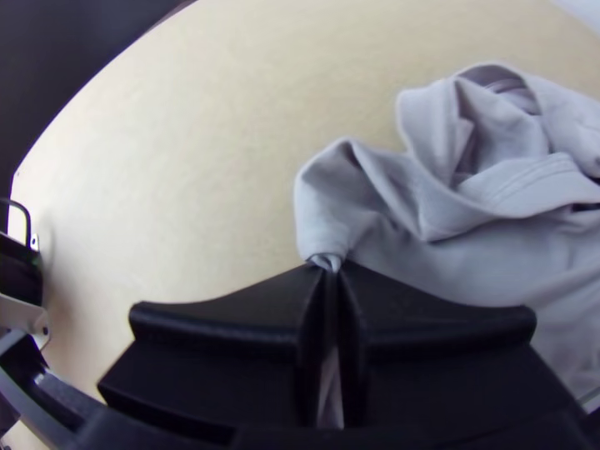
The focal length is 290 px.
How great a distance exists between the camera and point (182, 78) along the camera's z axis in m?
0.217

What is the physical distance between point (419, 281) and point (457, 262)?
2.0cm

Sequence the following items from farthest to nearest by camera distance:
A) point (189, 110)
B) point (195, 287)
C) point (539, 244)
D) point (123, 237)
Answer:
1. point (189, 110)
2. point (123, 237)
3. point (195, 287)
4. point (539, 244)

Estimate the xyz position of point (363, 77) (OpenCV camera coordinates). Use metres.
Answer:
(0.041, -0.098, 0.170)

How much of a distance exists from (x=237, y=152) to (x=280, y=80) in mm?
65

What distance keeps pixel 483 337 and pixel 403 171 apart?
0.320 ft

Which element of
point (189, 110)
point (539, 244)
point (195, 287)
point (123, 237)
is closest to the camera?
point (539, 244)

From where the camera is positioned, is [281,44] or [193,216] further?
[281,44]

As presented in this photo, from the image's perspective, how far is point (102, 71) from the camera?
296 mm

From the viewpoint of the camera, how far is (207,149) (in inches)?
6.96

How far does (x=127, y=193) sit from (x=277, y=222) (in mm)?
123

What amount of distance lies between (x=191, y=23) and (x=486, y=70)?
323 millimetres

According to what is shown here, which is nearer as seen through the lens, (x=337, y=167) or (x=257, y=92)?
(x=337, y=167)

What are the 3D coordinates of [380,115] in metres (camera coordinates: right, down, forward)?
(0.047, -0.064, 0.155)

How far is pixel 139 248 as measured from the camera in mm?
163

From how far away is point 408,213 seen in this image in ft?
0.386

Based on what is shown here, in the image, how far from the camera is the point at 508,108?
0.109 m

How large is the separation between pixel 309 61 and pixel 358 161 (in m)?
0.114

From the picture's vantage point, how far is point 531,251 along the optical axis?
103 mm

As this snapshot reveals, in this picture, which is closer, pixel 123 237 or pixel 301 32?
pixel 123 237

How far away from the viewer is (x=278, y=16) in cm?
22.4

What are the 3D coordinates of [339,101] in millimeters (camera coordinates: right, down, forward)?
(24, -77, 166)

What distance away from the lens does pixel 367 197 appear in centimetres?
12.5
